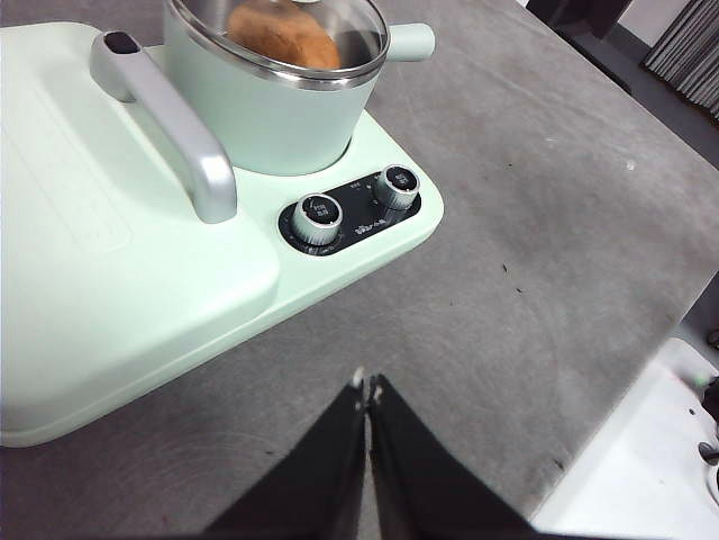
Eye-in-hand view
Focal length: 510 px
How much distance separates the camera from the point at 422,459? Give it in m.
0.083 m
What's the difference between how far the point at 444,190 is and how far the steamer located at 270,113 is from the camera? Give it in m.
0.199 m
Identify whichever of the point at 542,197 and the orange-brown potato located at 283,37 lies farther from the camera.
The point at 542,197
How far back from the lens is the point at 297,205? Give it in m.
0.353 m
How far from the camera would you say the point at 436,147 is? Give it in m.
0.573 m
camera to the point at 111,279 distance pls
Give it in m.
0.265 m
